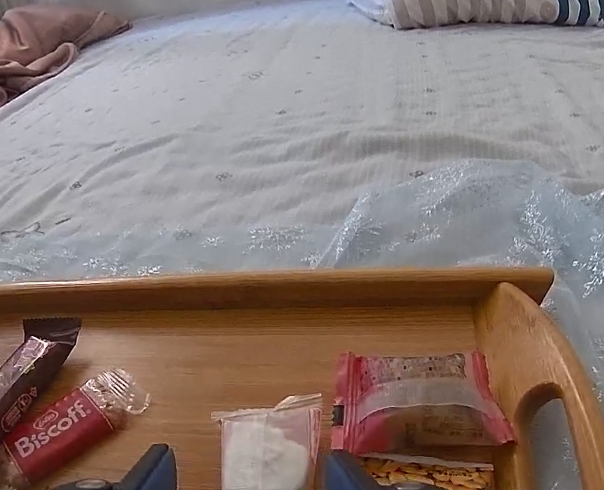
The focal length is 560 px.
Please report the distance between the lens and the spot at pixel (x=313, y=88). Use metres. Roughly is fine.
It's roughly 0.66 metres from the lens.
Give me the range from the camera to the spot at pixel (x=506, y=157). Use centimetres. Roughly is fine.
43 centimetres, roughly.
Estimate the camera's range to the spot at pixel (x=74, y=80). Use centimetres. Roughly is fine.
It's about 97 centimetres away.
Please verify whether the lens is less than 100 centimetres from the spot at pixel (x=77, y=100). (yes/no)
yes
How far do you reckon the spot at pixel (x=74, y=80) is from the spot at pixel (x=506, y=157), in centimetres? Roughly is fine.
Around 83 centimetres.
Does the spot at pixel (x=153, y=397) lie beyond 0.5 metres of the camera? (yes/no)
no
